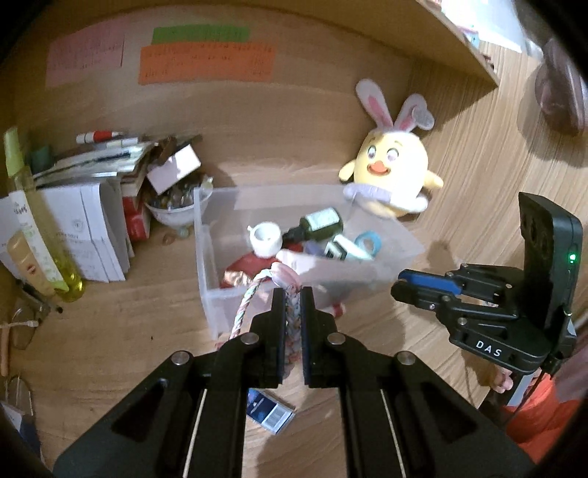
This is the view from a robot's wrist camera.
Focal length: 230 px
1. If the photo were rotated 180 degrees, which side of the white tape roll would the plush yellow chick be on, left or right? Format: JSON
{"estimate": "left"}
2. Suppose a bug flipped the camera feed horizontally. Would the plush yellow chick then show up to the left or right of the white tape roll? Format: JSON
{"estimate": "left"}
